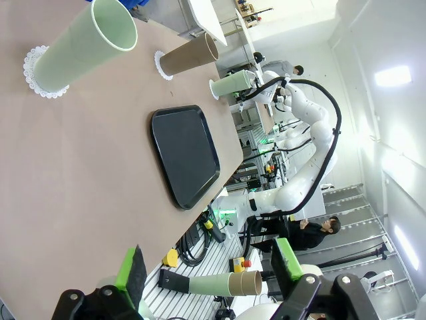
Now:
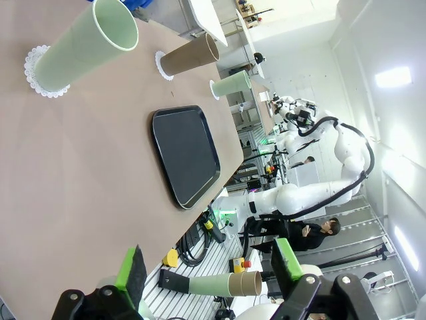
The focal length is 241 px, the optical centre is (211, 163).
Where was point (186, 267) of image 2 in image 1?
[186, 266]
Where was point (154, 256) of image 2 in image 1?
[154, 256]
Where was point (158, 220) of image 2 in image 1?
[158, 220]
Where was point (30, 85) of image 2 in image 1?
[30, 85]
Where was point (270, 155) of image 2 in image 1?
[270, 155]
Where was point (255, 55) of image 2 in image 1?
[255, 54]
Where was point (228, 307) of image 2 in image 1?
[228, 307]
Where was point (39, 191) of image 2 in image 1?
[38, 192]
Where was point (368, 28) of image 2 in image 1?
[367, 27]
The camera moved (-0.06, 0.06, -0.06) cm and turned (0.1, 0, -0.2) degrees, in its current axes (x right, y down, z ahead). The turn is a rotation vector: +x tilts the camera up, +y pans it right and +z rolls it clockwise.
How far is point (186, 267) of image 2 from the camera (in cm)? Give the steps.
In image 1: (186, 266)
Lens distortion: too large to triangulate
Depth by eye ≈ 80.9 cm
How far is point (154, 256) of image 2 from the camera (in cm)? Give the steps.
In image 1: (154, 256)
Lens distortion: too large to triangulate
Depth by eye ≈ 45.9 cm
